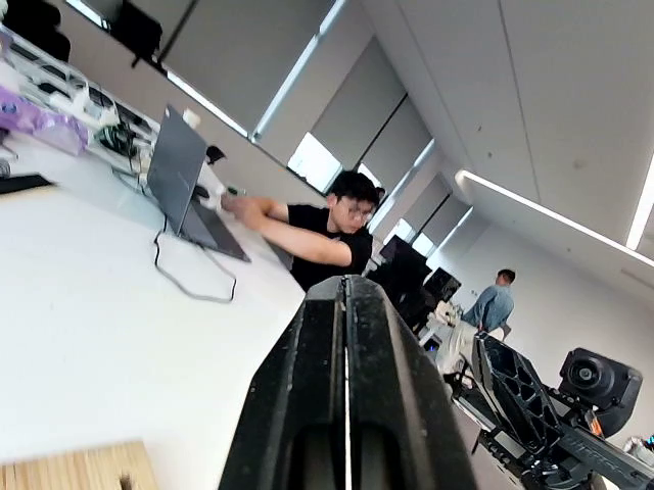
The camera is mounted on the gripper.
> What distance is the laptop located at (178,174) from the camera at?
768 millimetres
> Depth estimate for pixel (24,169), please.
568 millimetres
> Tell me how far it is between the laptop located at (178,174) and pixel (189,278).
291 millimetres
